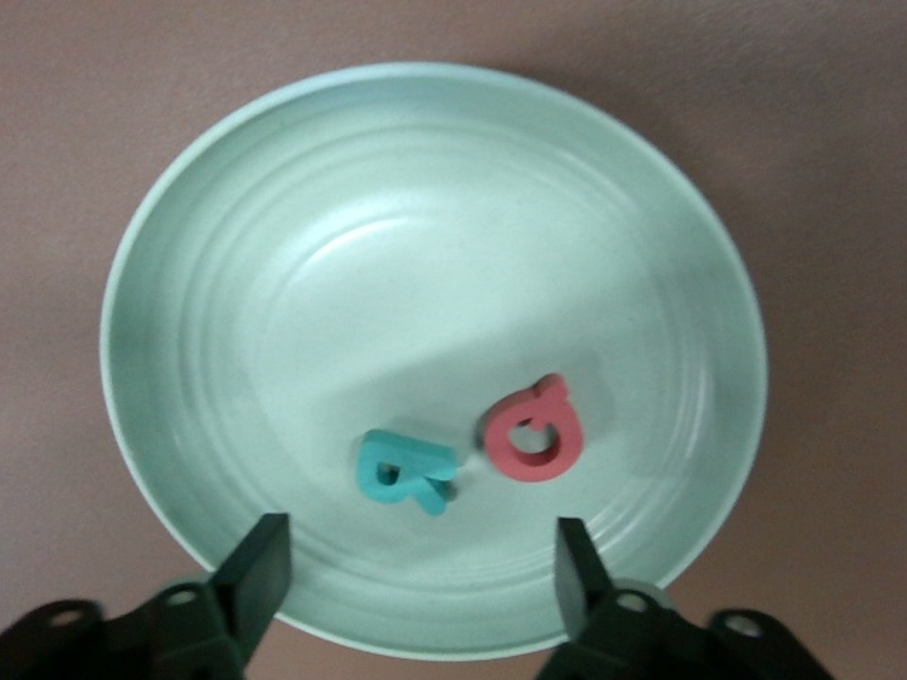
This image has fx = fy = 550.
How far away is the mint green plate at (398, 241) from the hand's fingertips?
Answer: 9.6 cm
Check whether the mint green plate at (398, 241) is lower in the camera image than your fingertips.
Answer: no
